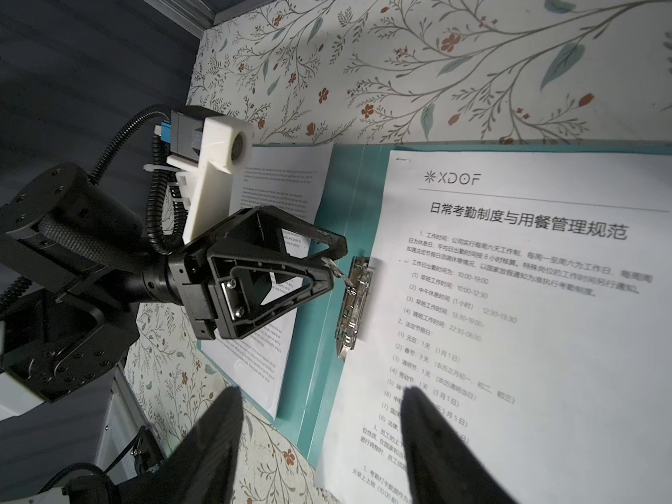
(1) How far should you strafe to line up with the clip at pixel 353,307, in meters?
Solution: 0.033 m to the right
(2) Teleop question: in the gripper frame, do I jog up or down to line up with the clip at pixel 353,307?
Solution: down
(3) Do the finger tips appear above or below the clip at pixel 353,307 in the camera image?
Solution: below
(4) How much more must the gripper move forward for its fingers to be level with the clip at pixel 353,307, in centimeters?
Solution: 16.2 cm
